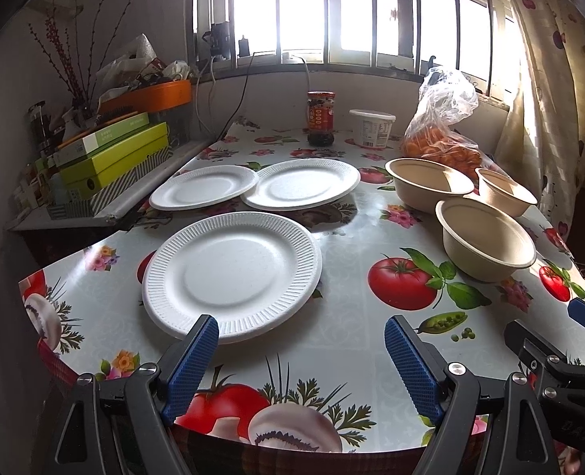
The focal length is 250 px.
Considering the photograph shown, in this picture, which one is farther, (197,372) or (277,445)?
(277,445)

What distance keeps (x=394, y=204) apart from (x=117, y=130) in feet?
1.955

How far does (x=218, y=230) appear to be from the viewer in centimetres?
28.2

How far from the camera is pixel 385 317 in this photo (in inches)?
7.16

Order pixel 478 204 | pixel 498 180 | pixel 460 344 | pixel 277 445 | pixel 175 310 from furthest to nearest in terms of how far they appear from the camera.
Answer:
pixel 498 180 > pixel 478 204 > pixel 175 310 > pixel 460 344 > pixel 277 445

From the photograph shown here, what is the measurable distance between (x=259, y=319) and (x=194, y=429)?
96 millimetres

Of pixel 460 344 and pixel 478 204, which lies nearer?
pixel 460 344

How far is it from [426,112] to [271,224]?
0.462 metres

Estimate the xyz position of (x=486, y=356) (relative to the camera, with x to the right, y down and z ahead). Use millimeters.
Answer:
(158, 94, 136)

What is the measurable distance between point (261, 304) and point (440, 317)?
0.508 ft

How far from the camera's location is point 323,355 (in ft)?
0.521

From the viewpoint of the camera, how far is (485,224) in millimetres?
244

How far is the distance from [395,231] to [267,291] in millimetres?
170

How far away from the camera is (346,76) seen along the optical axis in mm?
604

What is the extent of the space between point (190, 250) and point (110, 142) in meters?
0.409

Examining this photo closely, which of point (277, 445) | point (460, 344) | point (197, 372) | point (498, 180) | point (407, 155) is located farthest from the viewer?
point (407, 155)

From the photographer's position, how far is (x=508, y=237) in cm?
21.6

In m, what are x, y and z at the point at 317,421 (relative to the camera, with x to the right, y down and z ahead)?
(0.015, 0.111, 0.119)

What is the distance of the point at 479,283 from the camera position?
20.0cm

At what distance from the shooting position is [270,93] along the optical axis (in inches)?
26.05

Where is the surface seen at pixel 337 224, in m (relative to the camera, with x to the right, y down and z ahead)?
(0.054, -0.016, 0.293)

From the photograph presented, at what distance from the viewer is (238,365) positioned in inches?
6.11

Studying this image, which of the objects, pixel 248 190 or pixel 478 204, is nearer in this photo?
pixel 478 204
